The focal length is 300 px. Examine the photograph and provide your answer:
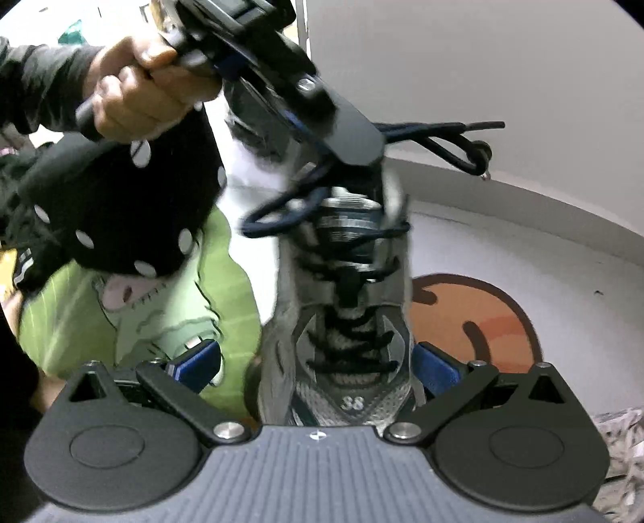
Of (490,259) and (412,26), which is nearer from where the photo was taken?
(412,26)

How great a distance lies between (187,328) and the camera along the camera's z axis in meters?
0.374

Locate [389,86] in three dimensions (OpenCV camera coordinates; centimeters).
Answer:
(8.5, -23.2, 31.0)

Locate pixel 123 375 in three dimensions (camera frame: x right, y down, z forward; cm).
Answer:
(-6.2, 3.2, 7.5)

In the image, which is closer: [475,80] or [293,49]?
[293,49]

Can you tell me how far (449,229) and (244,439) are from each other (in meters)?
0.461

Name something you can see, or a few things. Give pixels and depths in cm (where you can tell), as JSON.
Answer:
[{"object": "round orange smiley-face mat", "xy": [495, 317], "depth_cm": 35.8}, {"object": "navy laces", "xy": [442, 134]}]

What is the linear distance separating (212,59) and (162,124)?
0.059 m

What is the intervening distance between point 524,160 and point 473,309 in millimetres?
245

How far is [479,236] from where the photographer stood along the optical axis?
432 mm

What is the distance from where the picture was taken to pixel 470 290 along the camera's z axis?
38.3cm

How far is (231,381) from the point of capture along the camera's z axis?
325mm

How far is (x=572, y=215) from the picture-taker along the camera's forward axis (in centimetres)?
37.4

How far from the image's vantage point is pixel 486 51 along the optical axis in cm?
23.0

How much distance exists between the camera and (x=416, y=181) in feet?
1.462

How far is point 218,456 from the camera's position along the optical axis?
4.7 centimetres

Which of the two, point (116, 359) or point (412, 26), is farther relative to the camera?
point (116, 359)

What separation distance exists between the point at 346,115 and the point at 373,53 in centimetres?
26.7
